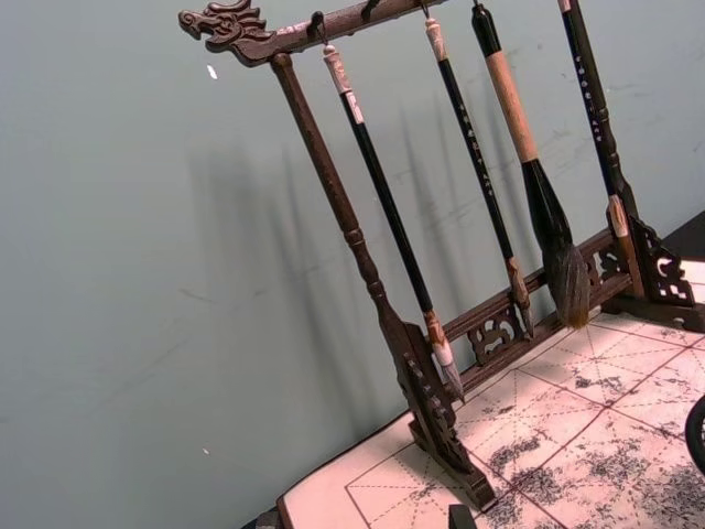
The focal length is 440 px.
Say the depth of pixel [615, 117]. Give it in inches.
Depth: 18.6 in.
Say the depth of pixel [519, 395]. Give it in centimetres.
The depth is 29.3 cm.
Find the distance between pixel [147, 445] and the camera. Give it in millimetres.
About 358 mm.
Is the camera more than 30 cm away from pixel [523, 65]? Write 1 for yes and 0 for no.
1
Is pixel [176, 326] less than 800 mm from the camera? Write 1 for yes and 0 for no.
1
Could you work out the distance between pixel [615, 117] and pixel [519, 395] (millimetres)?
My estimate is 351 mm.
